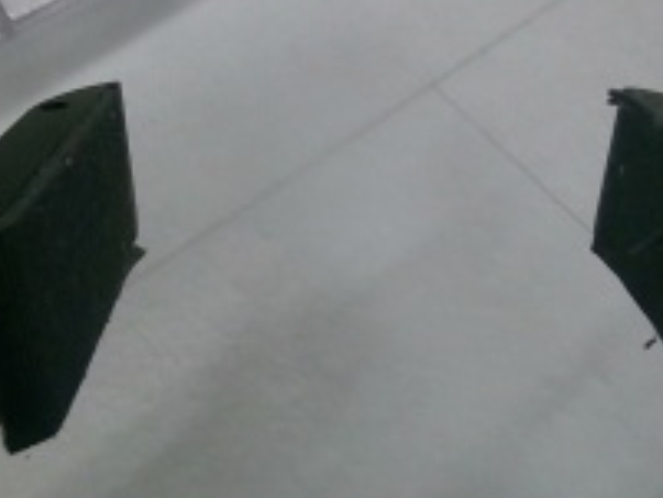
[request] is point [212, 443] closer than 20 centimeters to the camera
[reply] yes
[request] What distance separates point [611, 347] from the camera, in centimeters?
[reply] 14.2
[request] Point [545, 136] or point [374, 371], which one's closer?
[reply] point [374, 371]
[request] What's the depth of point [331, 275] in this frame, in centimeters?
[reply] 14.9
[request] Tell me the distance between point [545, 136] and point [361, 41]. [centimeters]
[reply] 5.1
